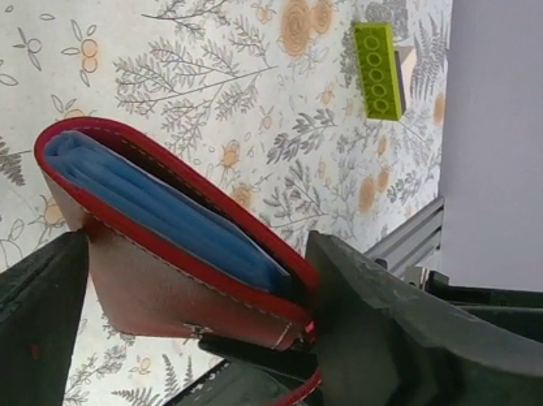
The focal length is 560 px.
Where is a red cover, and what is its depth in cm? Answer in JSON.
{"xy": [168, 296], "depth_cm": 14.5}
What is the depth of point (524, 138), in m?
0.70
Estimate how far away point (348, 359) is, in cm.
10.7
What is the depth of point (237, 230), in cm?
12.5
